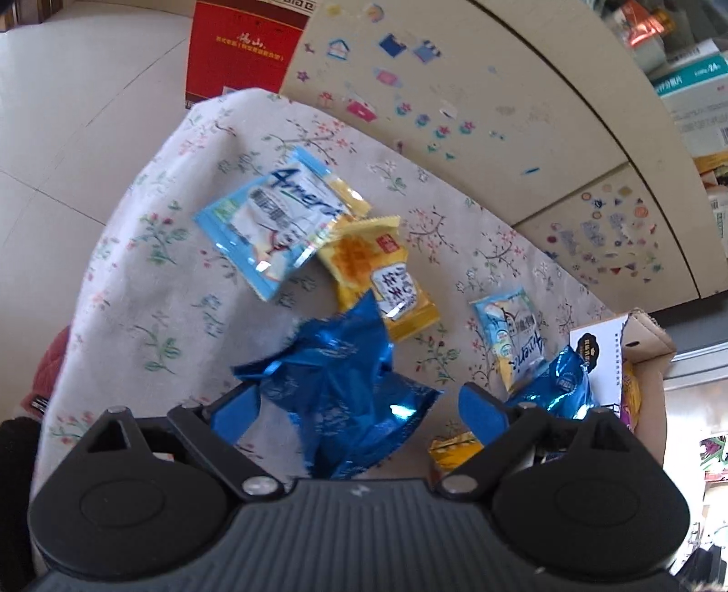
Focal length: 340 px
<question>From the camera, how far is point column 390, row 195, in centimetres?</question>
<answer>about 26 centimetres</answer>
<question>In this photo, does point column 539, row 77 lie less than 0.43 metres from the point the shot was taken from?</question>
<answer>yes</answer>
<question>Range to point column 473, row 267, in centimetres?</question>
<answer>about 28 centimetres</answer>
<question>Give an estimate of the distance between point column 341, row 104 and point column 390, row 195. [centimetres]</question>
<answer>about 9 centimetres</answer>
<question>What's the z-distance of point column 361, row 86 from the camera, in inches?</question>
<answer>about 9 inches</answer>
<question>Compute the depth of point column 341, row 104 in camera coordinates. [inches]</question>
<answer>about 10 inches</answer>
